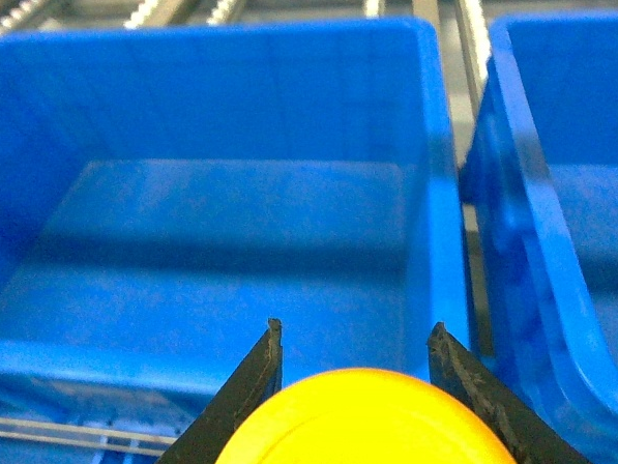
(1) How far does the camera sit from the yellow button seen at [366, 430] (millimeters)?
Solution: 60mm, roughly.
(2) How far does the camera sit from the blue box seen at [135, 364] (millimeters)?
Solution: 181mm, roughly.
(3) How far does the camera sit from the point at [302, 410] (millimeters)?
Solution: 64mm, roughly.
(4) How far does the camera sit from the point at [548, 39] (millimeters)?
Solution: 340mm, roughly.
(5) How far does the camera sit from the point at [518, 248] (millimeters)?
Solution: 241mm, roughly.
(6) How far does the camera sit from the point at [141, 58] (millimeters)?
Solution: 406mm, roughly.
